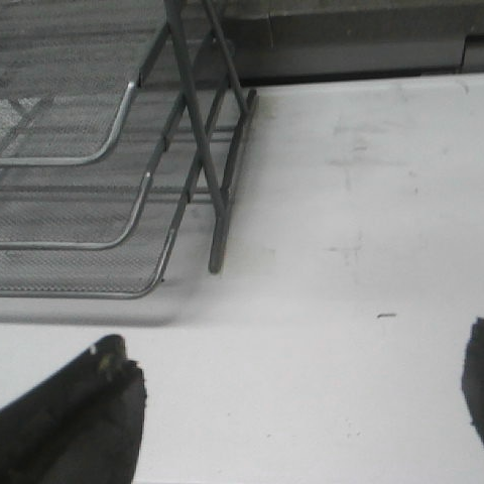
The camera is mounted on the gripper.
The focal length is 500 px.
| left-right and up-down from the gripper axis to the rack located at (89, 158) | left 0.133 m; up 0.002 m |
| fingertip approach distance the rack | 0.216 m |
